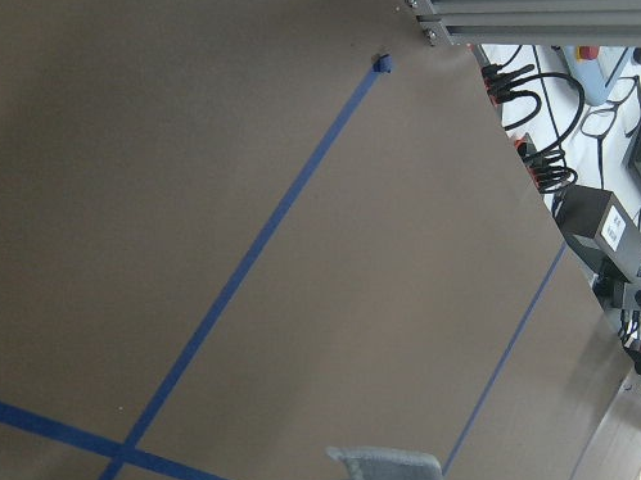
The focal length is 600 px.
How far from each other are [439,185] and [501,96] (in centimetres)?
21.0

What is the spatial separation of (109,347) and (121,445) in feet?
0.225

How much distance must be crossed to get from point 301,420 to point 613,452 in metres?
0.835

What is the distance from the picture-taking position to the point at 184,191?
1.205ft

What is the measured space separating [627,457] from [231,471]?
98.0cm

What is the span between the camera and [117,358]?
0.366 meters

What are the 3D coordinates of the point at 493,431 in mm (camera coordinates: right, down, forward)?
(211, 233, 723)

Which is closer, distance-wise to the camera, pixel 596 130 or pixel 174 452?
pixel 174 452

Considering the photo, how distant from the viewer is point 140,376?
1.247ft

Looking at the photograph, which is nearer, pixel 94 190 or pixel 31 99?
pixel 31 99

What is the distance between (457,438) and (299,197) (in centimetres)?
38.7

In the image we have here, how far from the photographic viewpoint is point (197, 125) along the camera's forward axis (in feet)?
1.188

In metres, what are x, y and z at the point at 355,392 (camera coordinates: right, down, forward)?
(0.031, 0.133, 0.525)

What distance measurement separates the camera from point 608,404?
985 mm

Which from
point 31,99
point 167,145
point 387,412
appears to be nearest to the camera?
point 31,99

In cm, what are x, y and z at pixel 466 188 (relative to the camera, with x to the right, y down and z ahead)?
(14.0, -5.0, 56.3)

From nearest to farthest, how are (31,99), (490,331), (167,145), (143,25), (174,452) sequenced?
(31,99) → (143,25) → (167,145) → (174,452) → (490,331)

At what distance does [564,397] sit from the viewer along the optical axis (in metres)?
0.848

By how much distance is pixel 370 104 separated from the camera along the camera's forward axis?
17.81 inches

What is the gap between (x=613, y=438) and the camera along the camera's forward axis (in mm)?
1050

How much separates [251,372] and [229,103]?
19.4cm

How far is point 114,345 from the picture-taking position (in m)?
0.363

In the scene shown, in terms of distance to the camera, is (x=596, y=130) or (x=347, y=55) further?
(x=596, y=130)
